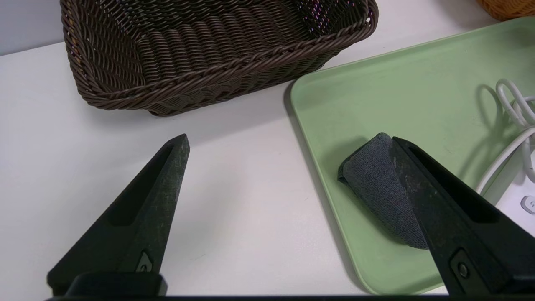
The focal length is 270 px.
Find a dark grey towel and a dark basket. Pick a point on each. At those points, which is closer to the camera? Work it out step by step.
Dark grey towel: pixel (366, 172), depth ~ 25.7 cm
Dark basket: pixel (169, 55), depth ~ 35.6 cm
Comparison: 25.7 < 35.6
Answer: dark grey towel
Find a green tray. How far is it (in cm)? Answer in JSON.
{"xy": [413, 93], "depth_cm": 34.4}
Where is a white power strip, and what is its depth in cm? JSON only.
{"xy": [510, 193], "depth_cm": 26.6}
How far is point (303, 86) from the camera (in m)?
0.347
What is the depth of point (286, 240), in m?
0.286
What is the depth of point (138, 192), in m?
0.084
